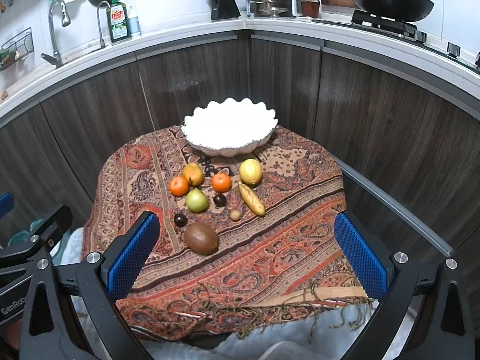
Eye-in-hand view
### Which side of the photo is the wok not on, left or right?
left

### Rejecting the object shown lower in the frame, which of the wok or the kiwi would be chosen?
the wok

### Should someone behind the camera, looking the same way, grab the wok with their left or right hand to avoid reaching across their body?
right

